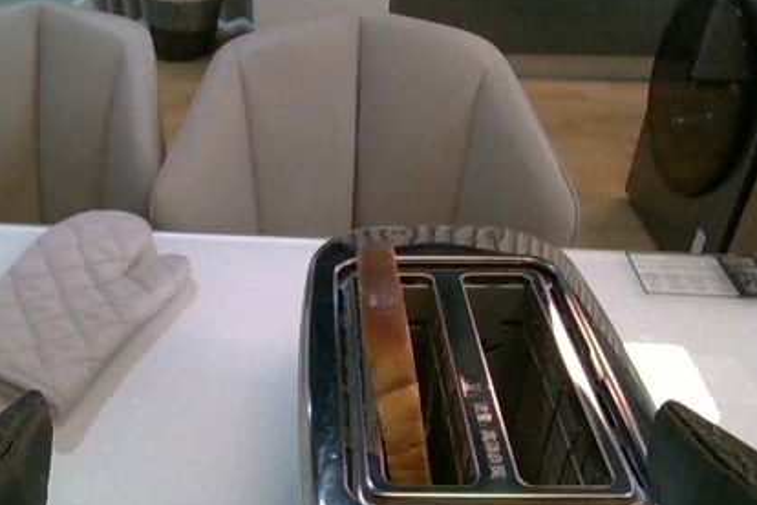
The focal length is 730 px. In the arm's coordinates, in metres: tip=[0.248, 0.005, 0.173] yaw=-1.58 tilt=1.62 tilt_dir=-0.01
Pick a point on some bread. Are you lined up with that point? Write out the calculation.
Bread: pixel (388, 363)
Spot straight below the gripper: below the picture
Gap right in the picture: about 0.030 m
Gap up in the picture: about 0.175 m
Picture right, in the arm's axes = (cos(yaw), sin(yaw)) = (cos(-1.58), sin(-1.58)) = (-0.009, -1.000)
Picture up, in the arm's axes = (-sin(yaw), cos(yaw)) = (1.000, -0.009)
Move = gap right * picture right + gap up * picture up = 0.030 * (-0.009, -1.000) + 0.175 * (1.000, -0.009) = (0.175, -0.032) m
New position = tip + move = (0.248, 0.005) + (0.175, -0.032) = (0.423, -0.027) m
Distance to move = sqrt(0.175^2 + (-0.032)^2) = 0.178 m
Lined up (within 0.02 m)? 0.178 >= 0.02, so no
